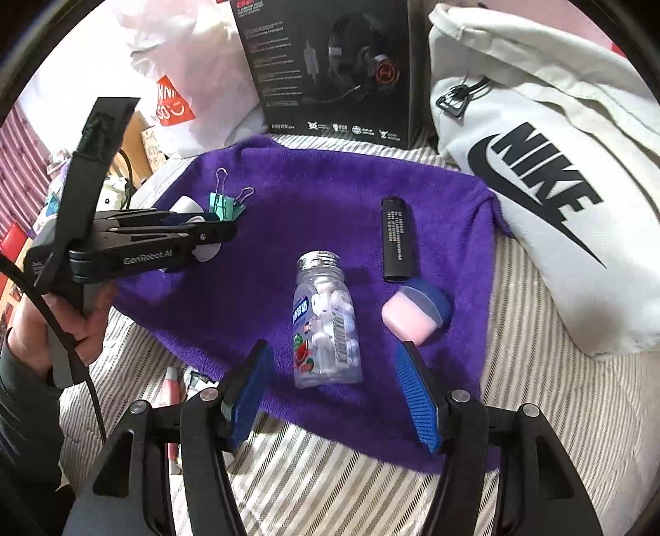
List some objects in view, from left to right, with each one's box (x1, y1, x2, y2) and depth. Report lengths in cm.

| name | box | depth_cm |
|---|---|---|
| pink marker pen | [157, 367, 180, 475] | 14.8 |
| clear plastic gum bottle | [292, 251, 362, 388] | 12.2 |
| white round object | [311, 331, 330, 348] | 12.5 |
| pink and blue eraser | [382, 278, 452, 346] | 14.4 |

